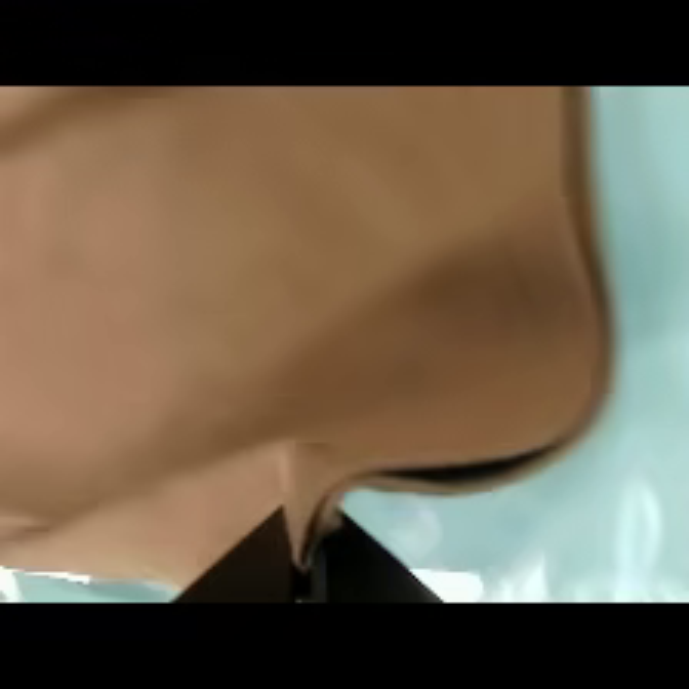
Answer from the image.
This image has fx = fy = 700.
Query: Say whether the point at <426, 573> sits closer to the lens than the point at <641, 321> does.
Result: no
Query: Say whether the point at <647, 198> sits closer to the lens than the point at <607, 533> does.
Result: yes
Query: What's the depth of the point at <678, 352> in this frame? (Unit: meters)
Result: around 0.157 m
Query: So how far is the point at <678, 352> from the point at <625, 416>? (Unit: meters)
Result: around 0.022 m
Query: What is the depth value of the point at <592, 438>? (Unit: meters)
Result: around 0.180 m
